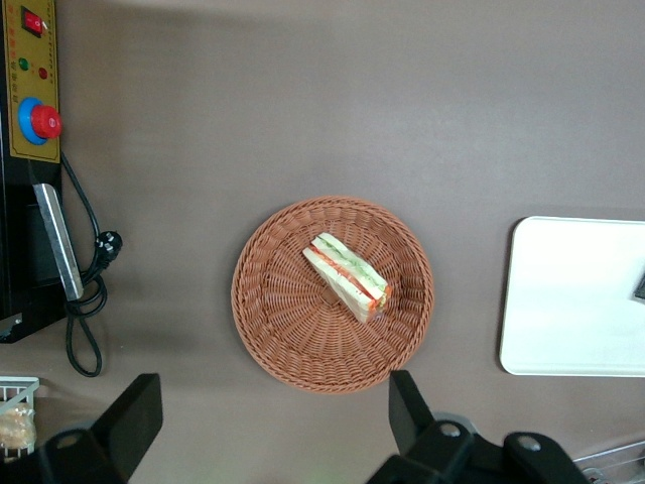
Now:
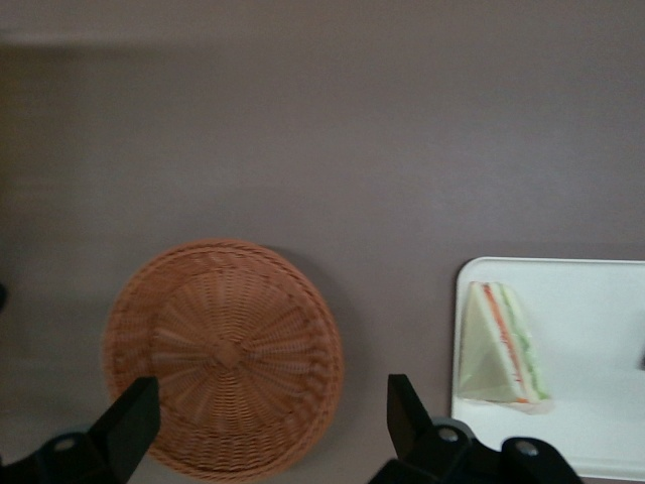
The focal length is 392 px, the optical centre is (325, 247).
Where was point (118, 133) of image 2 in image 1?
[231, 97]
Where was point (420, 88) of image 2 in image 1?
[494, 77]
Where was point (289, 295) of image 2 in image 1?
[384, 244]
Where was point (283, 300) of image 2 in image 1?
[378, 248]
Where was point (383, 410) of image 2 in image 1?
[450, 335]
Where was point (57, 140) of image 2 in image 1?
[171, 100]
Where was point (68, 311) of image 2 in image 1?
[180, 258]
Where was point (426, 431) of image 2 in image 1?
on the gripper
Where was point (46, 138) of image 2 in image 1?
[160, 98]
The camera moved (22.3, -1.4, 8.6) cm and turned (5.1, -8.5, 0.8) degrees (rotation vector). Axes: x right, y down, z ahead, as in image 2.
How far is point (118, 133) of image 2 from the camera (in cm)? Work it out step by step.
In image 1: (231, 97)
Lens distortion: small
Without the rotation = (231, 97) rotated by (-5.1, 8.5, -0.8) degrees = (291, 140)
Shift in x = 291 - 118 = 173 px
Pixels from centre = 291 - 325 = -34 px
Depth = (focal length × move right - pixels from centre × move ahead) / shift = (392 × 22.3 - (-34) × 8.6) / 173 = (8741.6 - (-292.4)) / 173 = 9034 / 173 = 52.2 cm
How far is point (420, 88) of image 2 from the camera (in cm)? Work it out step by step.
In image 1: (494, 77)
Lens distortion: small
Without the rotation = (494, 77) rotated by (-5.1, 8.5, -0.8) degrees = (558, 103)
Shift in x = 558 - 420 = 138 px
Pixels from centre = 558 - 325 = 233 px
Depth = (focal length × move right - pixels from centre × move ahead) / shift = (392 × 22.3 - 233 × 8.6) / 138 = (8741.6 - 2003.8) / 138 = 6737.8 / 138 = 48.8 cm
